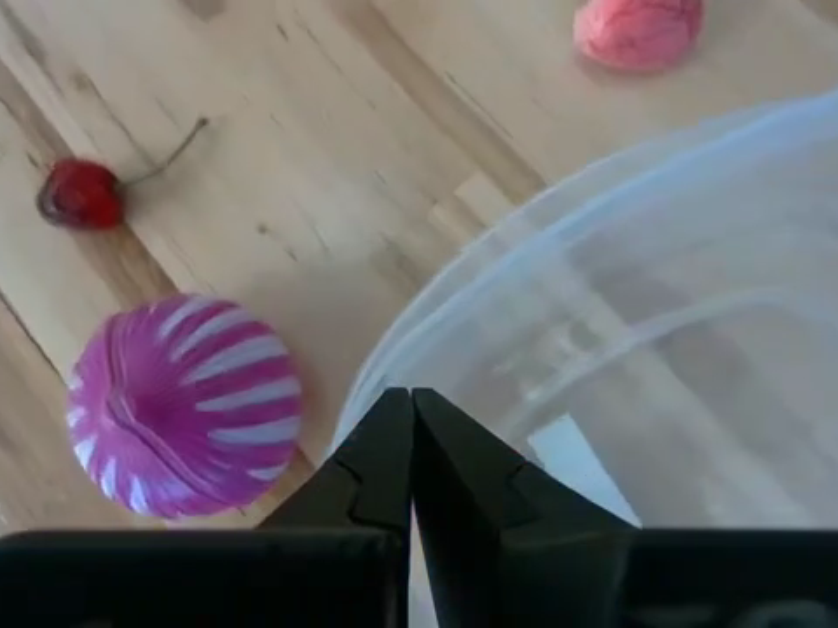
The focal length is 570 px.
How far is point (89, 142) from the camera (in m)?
0.176
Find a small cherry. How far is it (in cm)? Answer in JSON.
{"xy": [81, 194], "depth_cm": 15.8}
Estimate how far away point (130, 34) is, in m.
0.179
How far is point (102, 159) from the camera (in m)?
0.175
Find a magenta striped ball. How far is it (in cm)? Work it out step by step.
Pixel: (184, 407)
Opposite edges: (68, 406), (301, 406)
Span in the image = 301 − 68 = 233 px
Physical span ≈ 5.2 cm
Distance from the camera = focal length × physical span ÷ span in the image = 570 × 5.2 ÷ 233 = 12.7 cm
